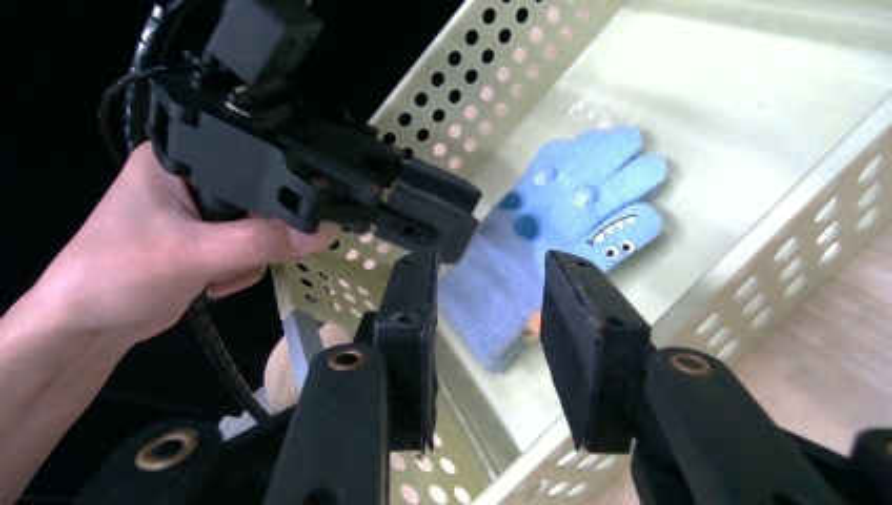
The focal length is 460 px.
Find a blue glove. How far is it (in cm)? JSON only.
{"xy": [575, 209], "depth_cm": 22.1}
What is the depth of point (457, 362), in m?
0.26
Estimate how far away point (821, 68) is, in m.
0.20
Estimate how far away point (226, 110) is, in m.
0.17
